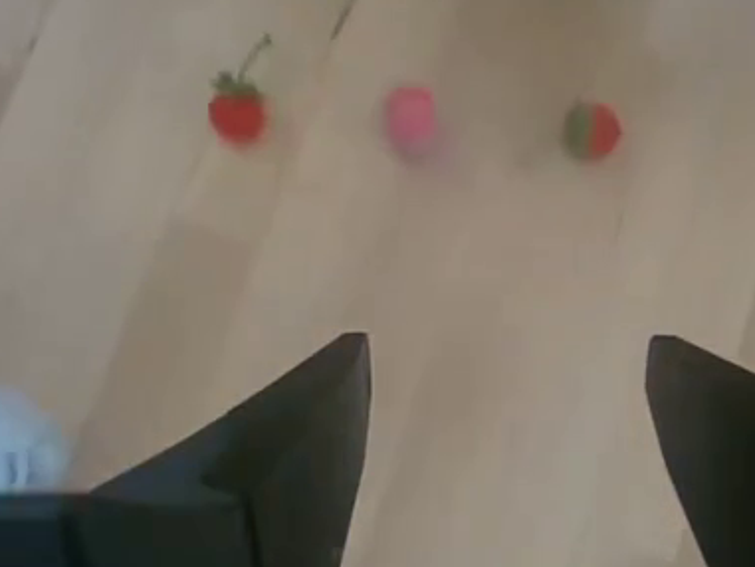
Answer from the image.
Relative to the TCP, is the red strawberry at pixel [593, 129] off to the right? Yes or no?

Yes

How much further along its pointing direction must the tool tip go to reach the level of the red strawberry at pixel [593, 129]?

224 millimetres

